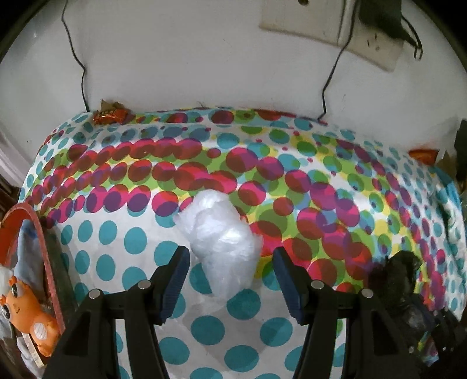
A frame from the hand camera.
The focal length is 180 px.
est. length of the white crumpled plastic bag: 7.4 cm
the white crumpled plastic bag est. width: 3.8 cm
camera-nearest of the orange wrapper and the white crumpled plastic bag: the white crumpled plastic bag
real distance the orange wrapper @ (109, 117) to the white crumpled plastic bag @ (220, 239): 26.1 cm
